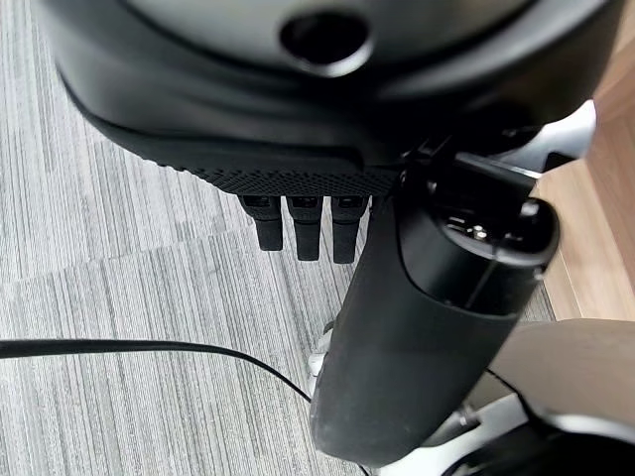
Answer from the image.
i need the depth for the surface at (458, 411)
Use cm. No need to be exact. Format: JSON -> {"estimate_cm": 9}
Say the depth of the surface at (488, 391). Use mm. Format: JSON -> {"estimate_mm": 100}
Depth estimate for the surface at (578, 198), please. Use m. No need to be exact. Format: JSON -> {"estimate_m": 0.56}
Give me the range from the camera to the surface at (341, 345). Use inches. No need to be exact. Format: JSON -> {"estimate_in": 3}
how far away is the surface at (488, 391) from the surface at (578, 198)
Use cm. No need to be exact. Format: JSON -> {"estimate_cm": 63}
